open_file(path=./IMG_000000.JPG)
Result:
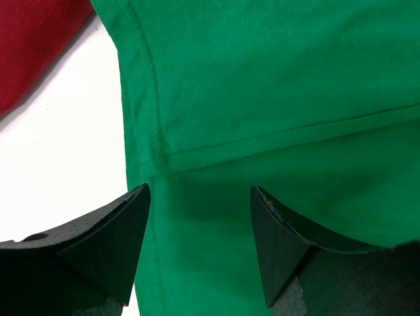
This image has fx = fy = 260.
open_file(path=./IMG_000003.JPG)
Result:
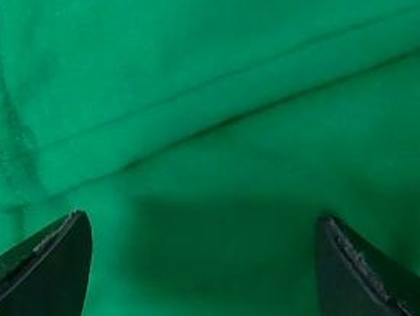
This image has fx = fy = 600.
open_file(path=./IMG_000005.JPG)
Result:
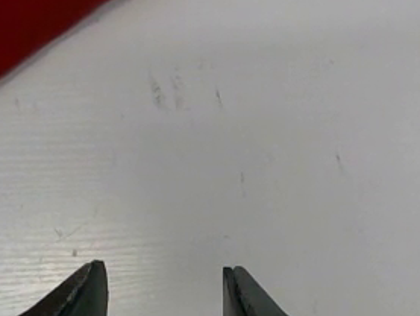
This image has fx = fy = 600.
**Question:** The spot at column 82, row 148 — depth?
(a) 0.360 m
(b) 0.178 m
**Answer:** (a) 0.360 m

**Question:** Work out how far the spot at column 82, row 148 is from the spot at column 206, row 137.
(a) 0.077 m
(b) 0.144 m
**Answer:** (a) 0.077 m

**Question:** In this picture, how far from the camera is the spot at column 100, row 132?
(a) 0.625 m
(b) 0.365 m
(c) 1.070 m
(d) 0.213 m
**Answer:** (b) 0.365 m

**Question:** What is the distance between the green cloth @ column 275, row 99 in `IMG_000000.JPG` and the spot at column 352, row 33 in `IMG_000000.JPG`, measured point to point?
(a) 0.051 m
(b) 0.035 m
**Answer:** (a) 0.051 m

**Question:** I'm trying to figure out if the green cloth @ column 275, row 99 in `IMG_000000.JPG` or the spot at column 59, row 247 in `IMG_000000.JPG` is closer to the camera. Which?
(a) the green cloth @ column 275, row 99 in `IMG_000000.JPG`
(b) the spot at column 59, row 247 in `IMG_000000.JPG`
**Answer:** (b) the spot at column 59, row 247 in `IMG_000000.JPG`

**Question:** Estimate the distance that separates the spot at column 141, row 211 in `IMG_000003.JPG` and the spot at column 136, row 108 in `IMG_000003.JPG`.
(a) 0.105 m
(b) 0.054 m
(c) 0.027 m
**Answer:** (c) 0.027 m

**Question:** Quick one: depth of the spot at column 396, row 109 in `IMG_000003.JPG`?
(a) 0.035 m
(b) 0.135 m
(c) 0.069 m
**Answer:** (b) 0.135 m

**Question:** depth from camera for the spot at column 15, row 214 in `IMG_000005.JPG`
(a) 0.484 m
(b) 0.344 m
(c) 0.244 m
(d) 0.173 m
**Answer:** (b) 0.344 m

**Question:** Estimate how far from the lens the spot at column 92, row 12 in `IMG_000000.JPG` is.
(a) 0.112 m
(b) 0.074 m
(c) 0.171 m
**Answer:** (c) 0.171 m

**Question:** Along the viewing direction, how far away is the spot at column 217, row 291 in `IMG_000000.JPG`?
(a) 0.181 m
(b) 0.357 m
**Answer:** (a) 0.181 m

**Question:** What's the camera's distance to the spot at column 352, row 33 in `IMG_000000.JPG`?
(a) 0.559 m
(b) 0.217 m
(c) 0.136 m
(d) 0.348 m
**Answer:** (c) 0.136 m

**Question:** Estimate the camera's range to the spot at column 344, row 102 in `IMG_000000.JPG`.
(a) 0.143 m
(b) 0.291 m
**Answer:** (a) 0.143 m

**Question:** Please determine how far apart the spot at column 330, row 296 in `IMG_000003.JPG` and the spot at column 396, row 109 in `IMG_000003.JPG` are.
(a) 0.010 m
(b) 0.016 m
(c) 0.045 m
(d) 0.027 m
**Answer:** (c) 0.045 m

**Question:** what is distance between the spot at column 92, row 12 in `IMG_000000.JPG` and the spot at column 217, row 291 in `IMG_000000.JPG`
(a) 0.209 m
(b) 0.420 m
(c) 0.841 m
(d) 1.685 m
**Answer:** (a) 0.209 m

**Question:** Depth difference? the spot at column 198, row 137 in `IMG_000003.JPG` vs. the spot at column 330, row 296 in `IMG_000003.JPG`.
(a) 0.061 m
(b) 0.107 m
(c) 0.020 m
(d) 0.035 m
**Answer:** (c) 0.020 m

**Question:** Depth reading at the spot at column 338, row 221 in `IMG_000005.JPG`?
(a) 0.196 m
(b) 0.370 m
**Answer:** (b) 0.370 m

